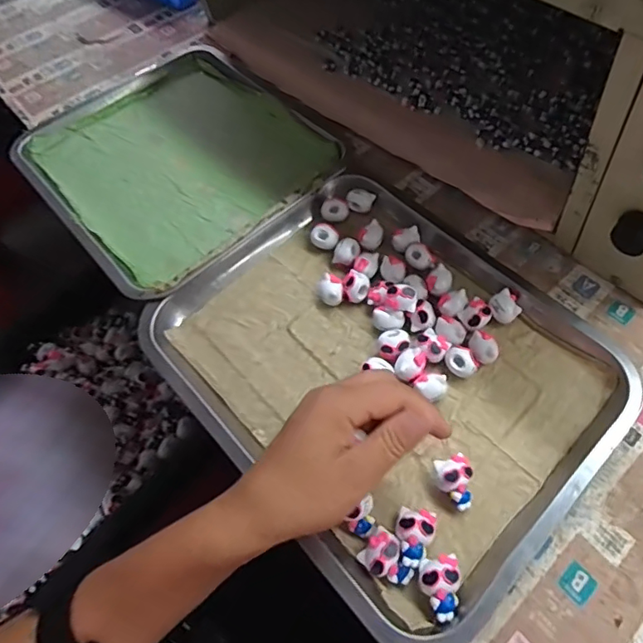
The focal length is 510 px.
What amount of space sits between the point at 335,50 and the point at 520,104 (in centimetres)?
23.6

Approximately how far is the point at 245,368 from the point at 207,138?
11.45 inches

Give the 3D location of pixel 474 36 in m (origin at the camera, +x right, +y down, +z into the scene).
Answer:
(0.184, -0.344, 0.566)

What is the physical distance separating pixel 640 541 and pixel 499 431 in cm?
11.5

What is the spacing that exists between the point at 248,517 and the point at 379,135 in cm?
40.1

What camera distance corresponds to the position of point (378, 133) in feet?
1.745

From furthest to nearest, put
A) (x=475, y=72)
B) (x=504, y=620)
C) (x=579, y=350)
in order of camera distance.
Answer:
(x=475, y=72) → (x=579, y=350) → (x=504, y=620)

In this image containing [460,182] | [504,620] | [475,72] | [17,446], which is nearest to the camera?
[504,620]

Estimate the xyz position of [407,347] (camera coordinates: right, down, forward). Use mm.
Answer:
(70, 19, 399)

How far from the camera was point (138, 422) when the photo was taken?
2.093 feet

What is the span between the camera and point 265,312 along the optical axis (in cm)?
45.9

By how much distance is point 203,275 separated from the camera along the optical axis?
0.468 meters

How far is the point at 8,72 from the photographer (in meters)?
0.747

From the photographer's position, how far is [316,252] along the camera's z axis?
0.475m

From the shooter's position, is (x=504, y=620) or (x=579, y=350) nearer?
(x=504, y=620)

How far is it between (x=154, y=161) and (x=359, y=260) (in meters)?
0.285

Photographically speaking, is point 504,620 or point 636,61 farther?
point 504,620

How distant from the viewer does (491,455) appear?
0.365 m

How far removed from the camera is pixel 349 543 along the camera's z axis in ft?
1.163

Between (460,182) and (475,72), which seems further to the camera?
(475,72)

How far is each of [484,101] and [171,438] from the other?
1.668 feet

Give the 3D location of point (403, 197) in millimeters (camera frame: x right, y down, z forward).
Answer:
(83, -123, 487)

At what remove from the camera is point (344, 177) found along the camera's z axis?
493 mm
